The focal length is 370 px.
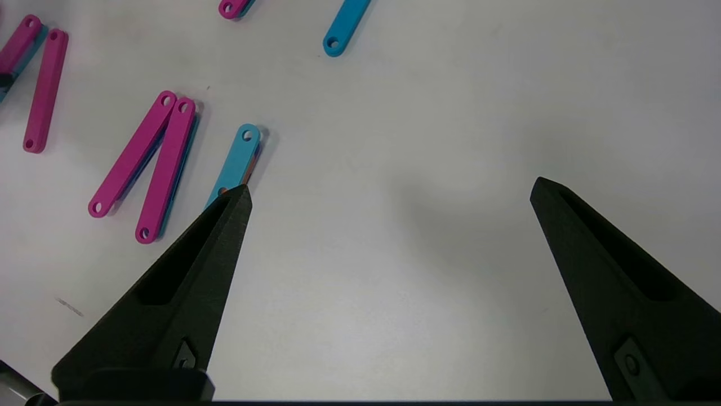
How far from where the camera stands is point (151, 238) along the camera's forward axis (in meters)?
0.30

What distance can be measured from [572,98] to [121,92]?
391 mm

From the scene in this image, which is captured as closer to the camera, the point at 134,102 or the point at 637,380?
the point at 637,380

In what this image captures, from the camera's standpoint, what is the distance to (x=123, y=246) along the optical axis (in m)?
0.32

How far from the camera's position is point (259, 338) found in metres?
0.28

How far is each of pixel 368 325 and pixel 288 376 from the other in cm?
7.3

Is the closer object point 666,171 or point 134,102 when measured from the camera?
point 666,171

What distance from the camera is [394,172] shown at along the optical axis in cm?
27.8

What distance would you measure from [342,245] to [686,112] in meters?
0.25

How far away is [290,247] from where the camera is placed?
0.941 ft

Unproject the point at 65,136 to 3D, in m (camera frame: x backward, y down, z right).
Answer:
(-0.355, -0.070, -0.291)

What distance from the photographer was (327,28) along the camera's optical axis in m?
0.31

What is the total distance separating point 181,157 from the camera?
1.032ft

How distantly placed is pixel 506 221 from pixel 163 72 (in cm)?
32.8

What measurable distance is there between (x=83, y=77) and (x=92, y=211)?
0.14 meters

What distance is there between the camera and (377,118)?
0.29 metres

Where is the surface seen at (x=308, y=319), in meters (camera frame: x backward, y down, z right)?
(-0.275, 0.084, -0.041)

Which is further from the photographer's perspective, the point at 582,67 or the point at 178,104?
the point at 178,104

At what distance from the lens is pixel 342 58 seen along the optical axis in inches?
11.86

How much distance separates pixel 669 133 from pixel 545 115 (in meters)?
0.08

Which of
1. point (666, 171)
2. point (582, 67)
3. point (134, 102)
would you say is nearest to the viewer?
point (666, 171)

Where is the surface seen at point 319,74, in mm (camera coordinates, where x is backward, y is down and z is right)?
(-304, -111, -36)

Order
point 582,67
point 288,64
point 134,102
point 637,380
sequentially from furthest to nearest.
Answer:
point 134,102 > point 288,64 > point 582,67 > point 637,380
